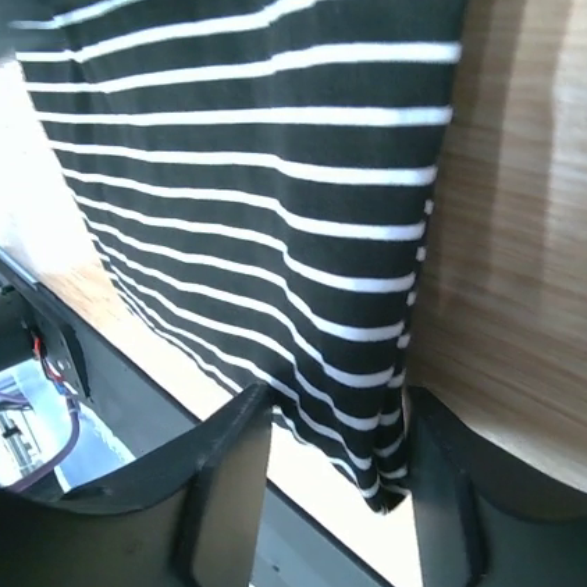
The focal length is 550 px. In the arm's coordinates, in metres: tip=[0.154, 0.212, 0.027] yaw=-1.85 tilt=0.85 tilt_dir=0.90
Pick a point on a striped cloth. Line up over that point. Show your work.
Striped cloth: pixel (246, 142)
Spot straight below the gripper: (335, 394)
Offset right in the image: about -0.031 m
Offset up in the image: about 0.062 m
Image right, in the arm's axes = (cos(yaw), sin(yaw)) = (cos(-1.85), sin(-1.85)) = (-0.276, -0.961)
Image up, in the arm's axes = (-sin(yaw), cos(yaw)) = (0.961, -0.276)
Move = offset right * image right + offset up * image up = -0.031 * (-0.276, -0.961) + 0.062 * (0.961, -0.276) = (0.068, 0.013) m
New position = tip + move = (0.154, 0.212) + (0.068, 0.013) = (0.222, 0.225) m
Distance to move = sqrt(0.068^2 + 0.013^2) = 0.069 m
Lined up to begin with (within 0.02 m)? 0.069 >= 0.02, so no
